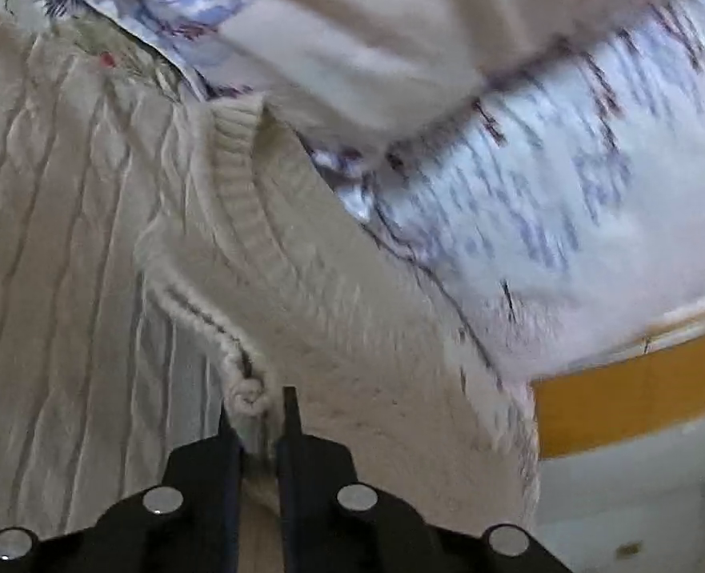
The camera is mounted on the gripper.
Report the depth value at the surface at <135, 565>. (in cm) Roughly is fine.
6
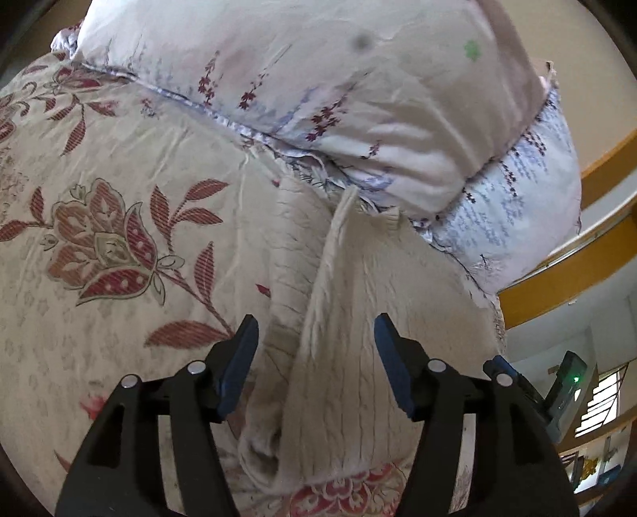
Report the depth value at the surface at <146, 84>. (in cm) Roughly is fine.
14
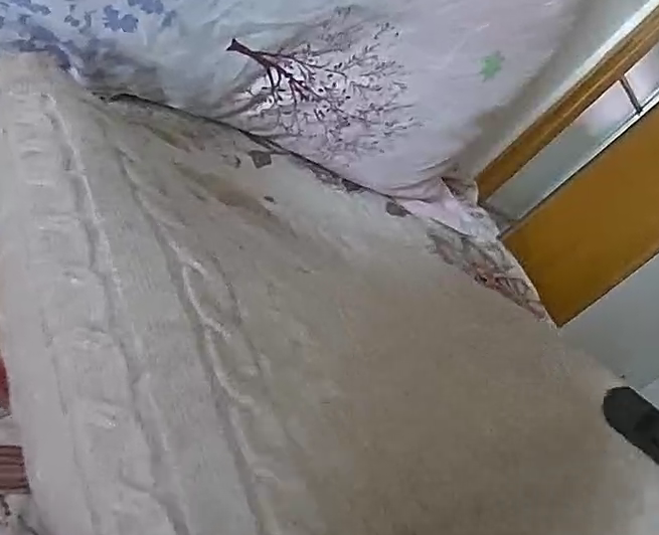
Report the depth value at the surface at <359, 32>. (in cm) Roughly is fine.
31
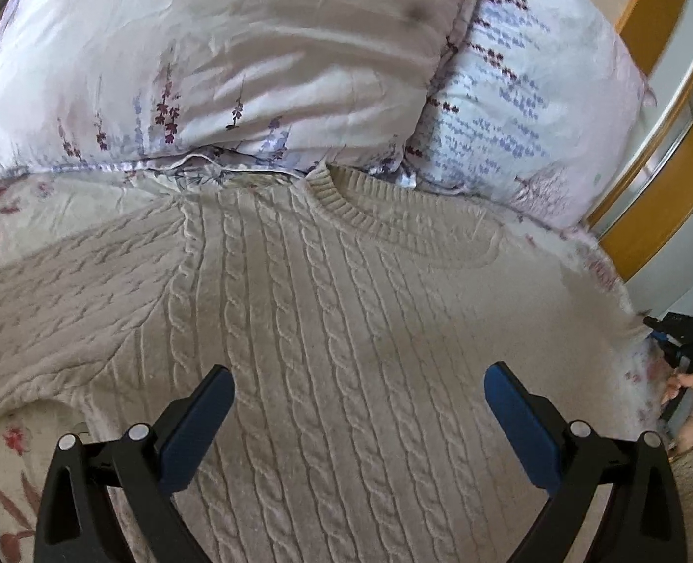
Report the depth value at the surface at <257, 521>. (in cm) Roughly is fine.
10
